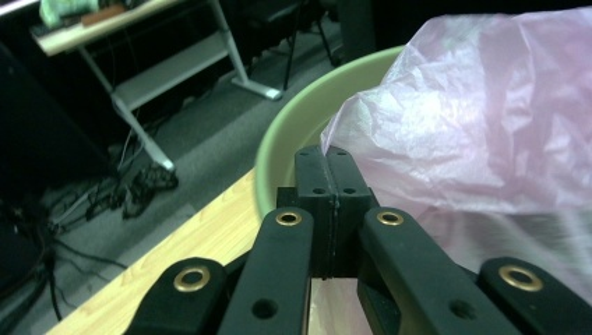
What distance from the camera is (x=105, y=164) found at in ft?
4.648

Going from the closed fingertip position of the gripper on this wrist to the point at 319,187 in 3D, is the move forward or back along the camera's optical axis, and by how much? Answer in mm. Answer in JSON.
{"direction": "back", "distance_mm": 23}

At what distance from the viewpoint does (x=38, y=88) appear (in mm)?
1131

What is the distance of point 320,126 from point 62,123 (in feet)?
4.637

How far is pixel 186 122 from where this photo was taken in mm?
1909

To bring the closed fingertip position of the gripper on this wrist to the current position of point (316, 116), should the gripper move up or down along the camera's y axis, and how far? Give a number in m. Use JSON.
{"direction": "up", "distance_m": 0.045}

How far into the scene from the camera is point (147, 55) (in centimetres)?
171.0

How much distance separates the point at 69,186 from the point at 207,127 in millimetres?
828

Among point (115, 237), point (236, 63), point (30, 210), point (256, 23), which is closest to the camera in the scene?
point (115, 237)

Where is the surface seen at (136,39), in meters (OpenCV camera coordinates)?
(-0.864, -0.694, 1.637)

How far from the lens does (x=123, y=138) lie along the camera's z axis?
1.772 m

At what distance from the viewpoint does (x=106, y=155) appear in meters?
1.547

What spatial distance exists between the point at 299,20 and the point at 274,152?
1880mm

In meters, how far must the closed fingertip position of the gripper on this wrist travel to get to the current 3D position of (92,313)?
0.387

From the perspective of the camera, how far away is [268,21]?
1.694 metres

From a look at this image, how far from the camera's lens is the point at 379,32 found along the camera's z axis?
1360 millimetres

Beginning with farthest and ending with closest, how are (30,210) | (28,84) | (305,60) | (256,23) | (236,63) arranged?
(305,60), (236,63), (256,23), (30,210), (28,84)

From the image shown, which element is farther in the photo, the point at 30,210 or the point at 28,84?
the point at 30,210

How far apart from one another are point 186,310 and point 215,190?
1387 mm

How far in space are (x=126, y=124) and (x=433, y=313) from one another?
1.973m

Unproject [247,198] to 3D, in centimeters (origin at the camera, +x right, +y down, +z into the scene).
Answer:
(-6.7, 4.6, 43.3)

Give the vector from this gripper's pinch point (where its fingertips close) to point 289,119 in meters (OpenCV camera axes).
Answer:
(-0.014, -0.039, 0.094)

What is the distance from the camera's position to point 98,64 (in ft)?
4.969

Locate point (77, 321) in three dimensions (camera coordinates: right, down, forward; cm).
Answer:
(-25.5, 18.2, 35.2)

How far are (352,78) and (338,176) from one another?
0.163 m

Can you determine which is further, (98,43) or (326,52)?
(326,52)

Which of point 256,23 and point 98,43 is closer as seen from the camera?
point 98,43
